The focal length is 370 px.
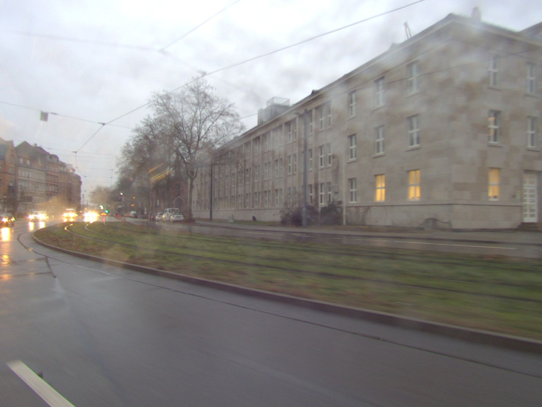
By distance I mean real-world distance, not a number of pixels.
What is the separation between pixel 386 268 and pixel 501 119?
65.9 ft

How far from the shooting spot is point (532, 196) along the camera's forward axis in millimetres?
25711

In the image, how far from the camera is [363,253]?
12.8 meters

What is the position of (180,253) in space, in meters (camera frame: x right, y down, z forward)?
(-2.95, 1.60, 11.98)

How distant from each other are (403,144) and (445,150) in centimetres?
352

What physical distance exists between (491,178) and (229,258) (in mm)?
20052

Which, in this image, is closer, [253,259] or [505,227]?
[253,259]

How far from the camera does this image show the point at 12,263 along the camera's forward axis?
10041 millimetres

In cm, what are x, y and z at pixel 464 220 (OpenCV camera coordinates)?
(1132, 97, 2253)

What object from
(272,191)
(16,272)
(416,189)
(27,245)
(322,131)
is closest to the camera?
(16,272)

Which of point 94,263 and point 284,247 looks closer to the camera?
point 94,263

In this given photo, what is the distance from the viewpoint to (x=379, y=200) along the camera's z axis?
2871 cm

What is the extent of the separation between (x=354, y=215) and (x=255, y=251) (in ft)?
61.6

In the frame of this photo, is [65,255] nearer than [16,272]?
No

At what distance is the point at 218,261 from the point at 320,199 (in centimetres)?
2039

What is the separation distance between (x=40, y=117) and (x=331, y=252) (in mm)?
14425

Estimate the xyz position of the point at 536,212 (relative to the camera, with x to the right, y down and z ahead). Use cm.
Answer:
(1763, 60, 2586)

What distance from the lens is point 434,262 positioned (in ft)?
34.1

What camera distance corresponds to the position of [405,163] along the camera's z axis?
25644 millimetres

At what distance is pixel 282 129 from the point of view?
42.6 meters

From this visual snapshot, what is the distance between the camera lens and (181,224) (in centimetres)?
4527

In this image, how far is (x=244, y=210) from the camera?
5351 centimetres

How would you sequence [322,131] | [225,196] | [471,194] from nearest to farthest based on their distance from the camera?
[471,194] < [322,131] < [225,196]
